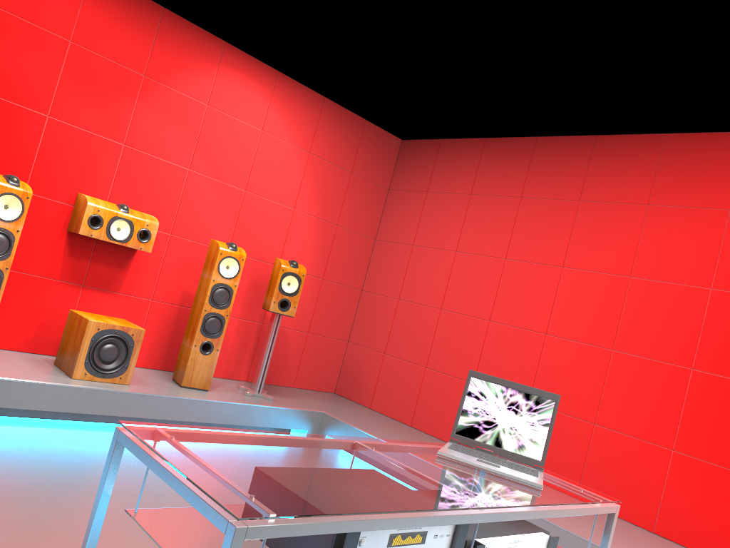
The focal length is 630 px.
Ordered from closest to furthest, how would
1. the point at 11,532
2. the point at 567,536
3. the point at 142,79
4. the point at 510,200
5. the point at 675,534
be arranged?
the point at 11,532 → the point at 567,536 → the point at 675,534 → the point at 142,79 → the point at 510,200

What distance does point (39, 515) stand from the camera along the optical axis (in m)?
2.44

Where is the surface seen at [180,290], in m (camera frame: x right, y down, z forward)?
(-1.39, 0.13, 4.76)

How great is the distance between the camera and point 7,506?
2440 mm

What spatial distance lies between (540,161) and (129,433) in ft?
13.5

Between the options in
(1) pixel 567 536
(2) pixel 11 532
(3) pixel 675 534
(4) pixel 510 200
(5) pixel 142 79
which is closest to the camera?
(2) pixel 11 532

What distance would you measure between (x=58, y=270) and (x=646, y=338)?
151 inches

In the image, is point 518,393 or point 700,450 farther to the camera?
point 700,450

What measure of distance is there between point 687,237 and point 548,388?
1346mm

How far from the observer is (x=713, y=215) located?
3.91m

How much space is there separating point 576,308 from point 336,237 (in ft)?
7.33

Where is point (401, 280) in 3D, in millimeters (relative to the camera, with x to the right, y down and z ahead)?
(323, 61, 5670)

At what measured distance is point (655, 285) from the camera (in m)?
4.07

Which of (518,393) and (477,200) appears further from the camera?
(477,200)

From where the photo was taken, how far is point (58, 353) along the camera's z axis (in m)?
3.95

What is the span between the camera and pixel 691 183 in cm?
405

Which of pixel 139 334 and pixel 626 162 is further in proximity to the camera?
pixel 626 162

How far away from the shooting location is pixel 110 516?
2.60 metres

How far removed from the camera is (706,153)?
13.2ft

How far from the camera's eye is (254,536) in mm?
1115

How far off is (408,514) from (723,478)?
9.64 feet

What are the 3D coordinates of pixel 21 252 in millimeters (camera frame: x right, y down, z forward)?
(-2176, -133, 3999)

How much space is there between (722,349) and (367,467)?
9.56ft
